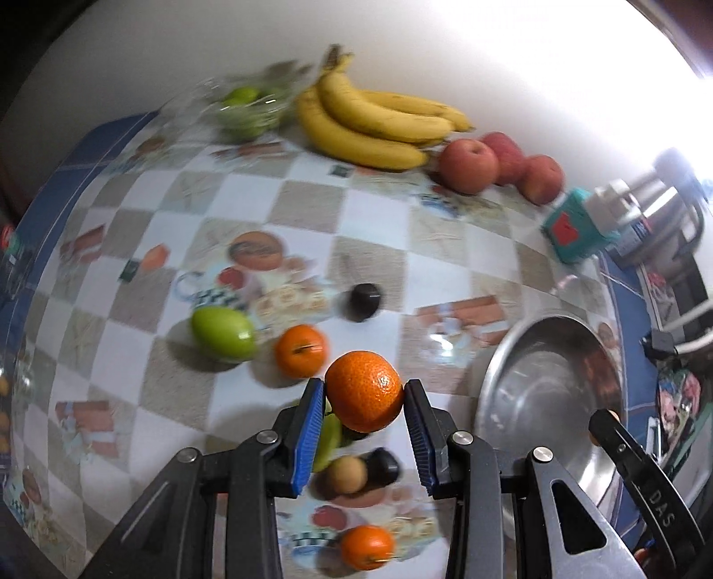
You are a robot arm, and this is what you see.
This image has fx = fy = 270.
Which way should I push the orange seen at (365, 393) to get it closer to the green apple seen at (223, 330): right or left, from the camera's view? left
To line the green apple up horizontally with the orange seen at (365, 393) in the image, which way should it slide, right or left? right
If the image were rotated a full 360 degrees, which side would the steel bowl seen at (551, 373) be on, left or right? right
